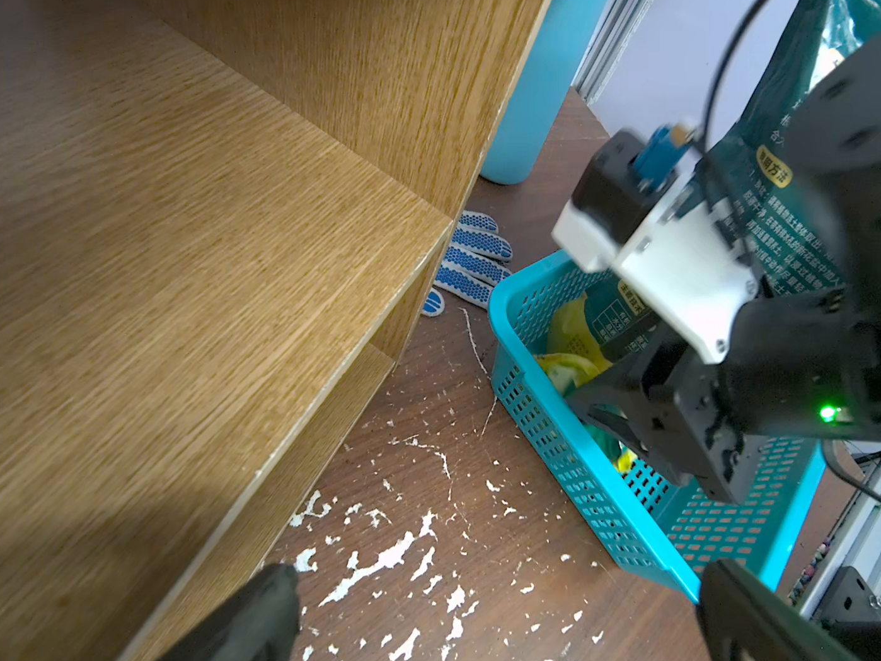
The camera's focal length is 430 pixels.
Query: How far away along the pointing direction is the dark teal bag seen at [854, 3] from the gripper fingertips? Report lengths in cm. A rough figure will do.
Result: 20 cm
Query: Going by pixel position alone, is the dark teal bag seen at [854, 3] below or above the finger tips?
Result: above
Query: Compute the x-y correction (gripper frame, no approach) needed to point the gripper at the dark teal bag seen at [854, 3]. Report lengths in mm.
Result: right by 180 mm / up by 134 mm
